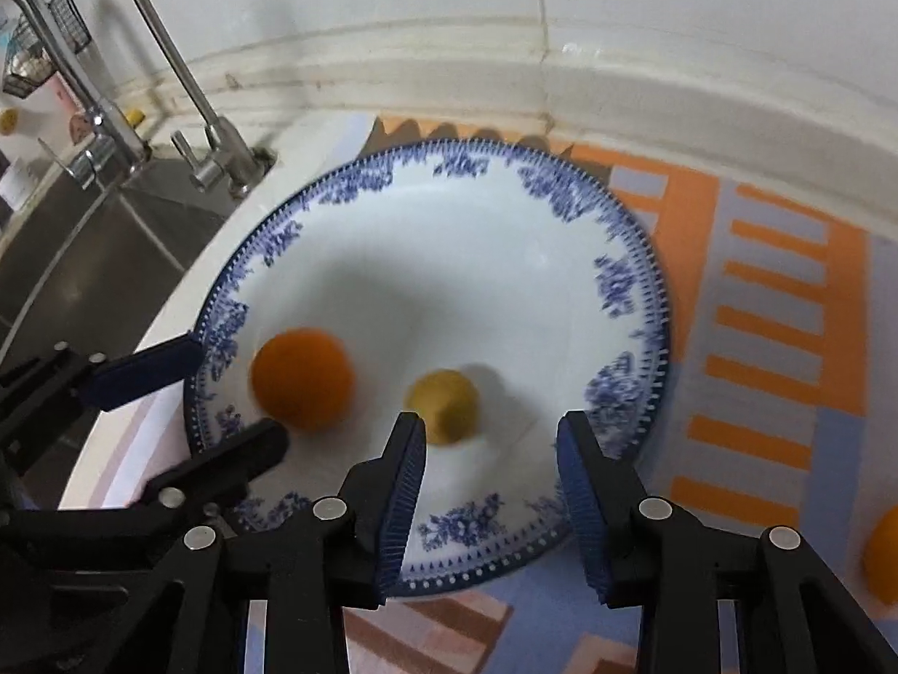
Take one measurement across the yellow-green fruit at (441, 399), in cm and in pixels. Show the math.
Real size ≈ 2.6 cm
Edges: (425, 375), (466, 437)
Size in pixels = sqrt((466 - 425)^2 + (437 - 375)^2) = 74 px
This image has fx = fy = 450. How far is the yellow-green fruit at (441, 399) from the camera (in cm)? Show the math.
Distance from the camera = focal length * real size / size in pixels = 450 * 2.6 / 74 = 15.8 cm
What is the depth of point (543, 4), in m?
0.20
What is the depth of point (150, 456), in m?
0.17
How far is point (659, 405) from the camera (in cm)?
13.9
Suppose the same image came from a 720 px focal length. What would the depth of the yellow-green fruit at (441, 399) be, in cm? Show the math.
Distance from the camera = focal length * real size / size in pixels = 720 * 2.6 / 74 = 25.3 cm
